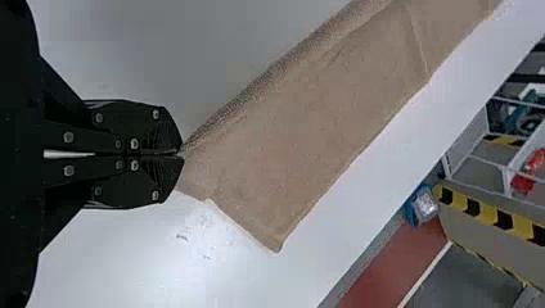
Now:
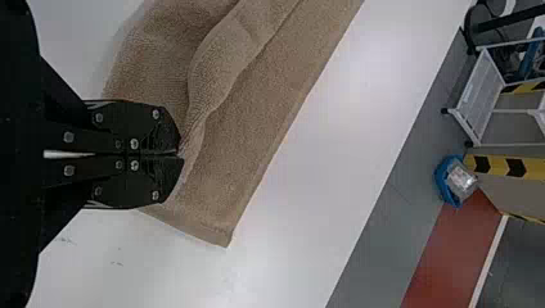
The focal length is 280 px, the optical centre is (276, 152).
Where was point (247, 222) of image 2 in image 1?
[289, 240]
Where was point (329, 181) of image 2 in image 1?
[349, 219]
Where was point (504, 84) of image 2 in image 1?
[488, 132]
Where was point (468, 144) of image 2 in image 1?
[441, 176]
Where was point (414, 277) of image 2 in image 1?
[360, 277]
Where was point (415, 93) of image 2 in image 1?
[426, 163]
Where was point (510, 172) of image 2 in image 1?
[467, 210]
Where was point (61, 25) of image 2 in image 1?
[220, 91]
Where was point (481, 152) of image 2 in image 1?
[449, 185]
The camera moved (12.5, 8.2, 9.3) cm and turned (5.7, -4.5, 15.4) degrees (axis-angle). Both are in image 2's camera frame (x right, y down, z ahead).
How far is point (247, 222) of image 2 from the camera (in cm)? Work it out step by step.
Same point in image 1: (289, 240)
Lens distortion: small
Corrected for the turn = (289, 240) rotated by (-5.7, 4.5, -15.4) degrees = (340, 262)
Disparity in x = 340 - 247 = 93 px
Pixels from centre = 340 - 276 = 64 px
Depth = (focal length * move right - pixels from centre * move ahead) / disparity = (280 * 12.5 - 64 * 9.3) / 93 = (3500 - 595.2) / 93 = 2904.8 / 93 = 31.2 cm
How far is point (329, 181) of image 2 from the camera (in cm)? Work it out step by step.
Same point in image 1: (349, 219)
Lens distortion: small
Corrected for the turn = (349, 219) rotated by (-5.7, 4.5, -15.4) degrees = (395, 225)
Disparity in x = 395 - 329 = 66 px
Pixels from centre = 395 - 276 = 119 px
Depth = (focal length * move right - pixels from centre * move ahead) / disparity = (280 * 12.5 - 119 * 9.3) / 66 = (3500 - 1106.7) / 66 = 2393.3 / 66 = 36.3 cm
